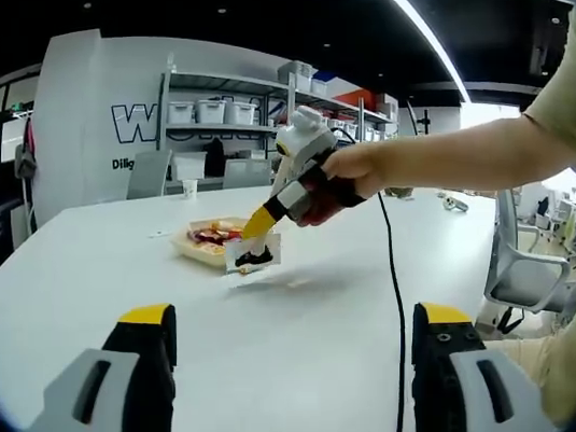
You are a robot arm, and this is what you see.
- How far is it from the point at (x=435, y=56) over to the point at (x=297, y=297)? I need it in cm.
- That's roughly 439.6 cm.
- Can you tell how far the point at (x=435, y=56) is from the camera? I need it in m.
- That's 2.546 m.
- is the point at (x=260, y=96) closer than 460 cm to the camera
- Yes
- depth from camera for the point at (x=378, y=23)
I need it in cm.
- Around 203.2 cm.
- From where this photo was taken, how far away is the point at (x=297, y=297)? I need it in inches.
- It's 11.4 in away.
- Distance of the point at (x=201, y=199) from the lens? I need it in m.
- 0.926 m from the camera.
